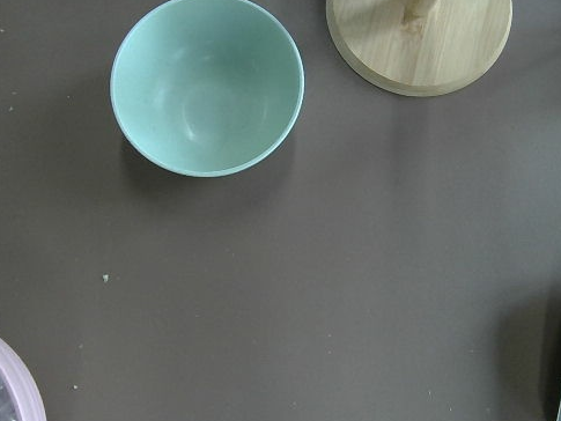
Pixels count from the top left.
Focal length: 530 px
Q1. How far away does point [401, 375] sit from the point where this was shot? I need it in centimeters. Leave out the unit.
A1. 39.5

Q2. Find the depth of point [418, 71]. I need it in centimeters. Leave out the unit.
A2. 41.7

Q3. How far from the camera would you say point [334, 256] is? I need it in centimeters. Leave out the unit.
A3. 40.8

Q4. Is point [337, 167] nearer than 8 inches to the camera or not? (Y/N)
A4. N

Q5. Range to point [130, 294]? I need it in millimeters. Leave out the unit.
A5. 407

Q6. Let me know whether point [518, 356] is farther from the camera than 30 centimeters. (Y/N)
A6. Y

